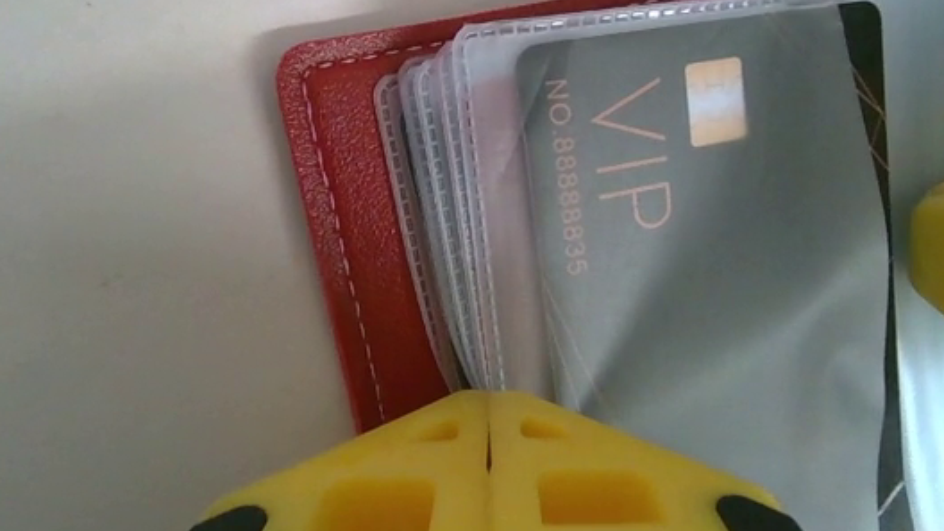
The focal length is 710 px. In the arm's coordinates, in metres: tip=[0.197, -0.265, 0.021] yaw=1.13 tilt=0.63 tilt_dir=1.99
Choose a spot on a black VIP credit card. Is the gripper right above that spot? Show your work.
Black VIP credit card: pixel (692, 258)
Where the gripper would land: (463, 408)
Offset right in the image ≈ 0.026 m
Offset up in the image ≈ 0.022 m
Image right, in the arm's axes = (cos(yaw), sin(yaw)) = (cos(1.13), sin(1.13)) = (0.427, 0.904)
Image up, in the arm's axes = (-sin(yaw), cos(yaw)) = (-0.904, 0.427)
Move = offset right × image right + offset up × image up = 0.026 × (0.427, 0.904) + 0.022 × (-0.904, 0.427) = (-0.009, 0.033) m
New position = tip + move = (0.197, -0.265) + (-0.009, 0.033) = (0.188, -0.232) m
Distance to move = √((-0.009)² + 0.033²) = 0.034 m
Lined up (within 0.02 m)? 0.034 ≥ 0.02, so no
